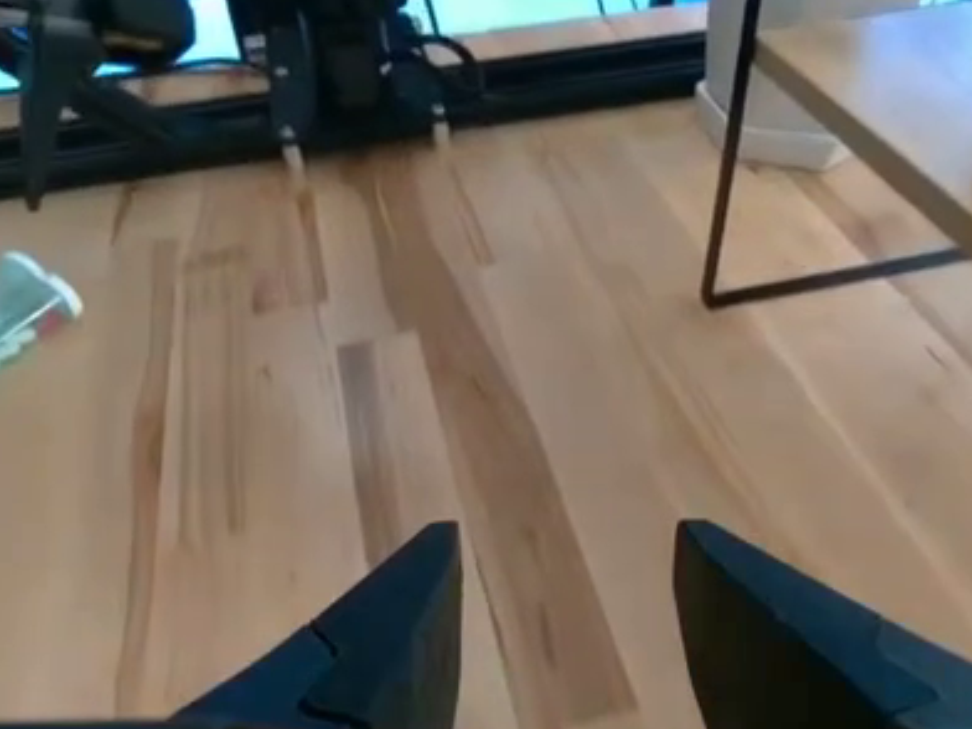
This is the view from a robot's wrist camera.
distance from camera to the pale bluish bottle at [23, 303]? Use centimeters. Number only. 44.0
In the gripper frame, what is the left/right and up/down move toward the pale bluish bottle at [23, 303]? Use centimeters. 27.7 to the left / 4.3 down
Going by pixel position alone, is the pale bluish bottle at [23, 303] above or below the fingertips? above
